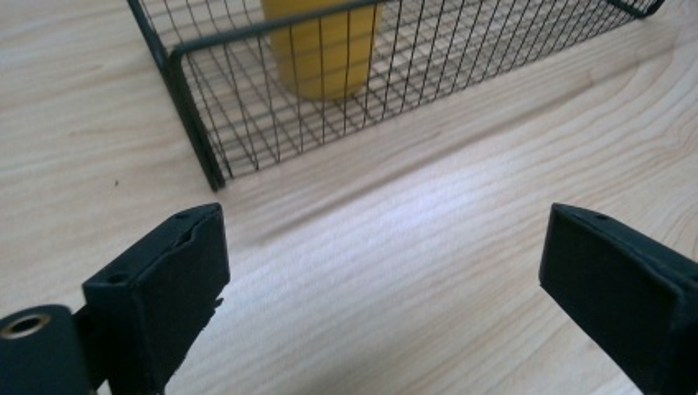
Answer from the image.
So how far away from us is the yellow cup at pixel column 325, row 50 in this picture? Use centimetres. A rough figure will do. 19
So how far away from us is the surface at column 422, row 260 in this picture? Use centimetres. A rough figure will do. 17
So how far away from us is the surface at column 578, row 150 in this picture? Use centimetres. A rough figure will do. 21
So how far away from us is the surface at column 609, row 377 in this picture? Use centimetres. A rough figure will do. 14
So how far away from us is the surface at column 371, row 320 in this picture? Use centimetres. A rough figure will do. 15
So how far away from us is the surface at column 506, row 111 in this picture? Use centimetres. A rough figure will do. 22
Give me the depth of the surface at column 244, row 293. Use centimetres. A rough figure will do. 15
From where this photo was taken, how far away is the surface at column 320, row 297? Use centimetres. A rough figure will do. 16
